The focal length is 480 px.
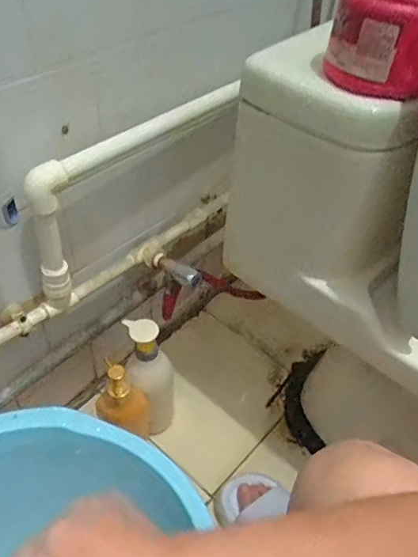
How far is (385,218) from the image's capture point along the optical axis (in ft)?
1.618

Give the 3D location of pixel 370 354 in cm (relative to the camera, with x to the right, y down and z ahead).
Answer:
(19.6, 9.3, 58.1)

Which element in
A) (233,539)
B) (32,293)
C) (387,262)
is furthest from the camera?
(32,293)

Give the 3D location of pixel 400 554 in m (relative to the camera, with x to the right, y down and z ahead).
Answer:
(0.116, 0.167, 0.284)

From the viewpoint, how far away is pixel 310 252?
600 millimetres

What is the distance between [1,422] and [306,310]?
0.384 meters

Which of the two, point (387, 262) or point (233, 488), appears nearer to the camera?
point (387, 262)

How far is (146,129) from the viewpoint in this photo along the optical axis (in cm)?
54.0

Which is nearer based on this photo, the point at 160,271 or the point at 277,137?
the point at 277,137

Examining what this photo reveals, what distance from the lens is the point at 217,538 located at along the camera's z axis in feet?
1.013

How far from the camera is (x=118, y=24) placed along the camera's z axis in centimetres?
57.2

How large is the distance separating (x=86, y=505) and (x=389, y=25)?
1.442 feet

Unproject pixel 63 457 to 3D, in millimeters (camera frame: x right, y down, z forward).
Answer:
(-154, 191, 509)

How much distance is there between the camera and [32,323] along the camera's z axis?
66.8cm

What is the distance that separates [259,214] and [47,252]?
279mm

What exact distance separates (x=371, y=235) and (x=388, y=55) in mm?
181

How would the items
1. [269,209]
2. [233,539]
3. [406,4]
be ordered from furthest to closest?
[269,209]
[406,4]
[233,539]

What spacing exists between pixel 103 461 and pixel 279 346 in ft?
2.028

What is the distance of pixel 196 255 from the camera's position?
96.7 centimetres

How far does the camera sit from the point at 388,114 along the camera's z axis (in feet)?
1.448

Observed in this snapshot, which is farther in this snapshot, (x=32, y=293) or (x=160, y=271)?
(x=160, y=271)

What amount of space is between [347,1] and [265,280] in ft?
1.151

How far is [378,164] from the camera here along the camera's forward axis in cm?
45.7
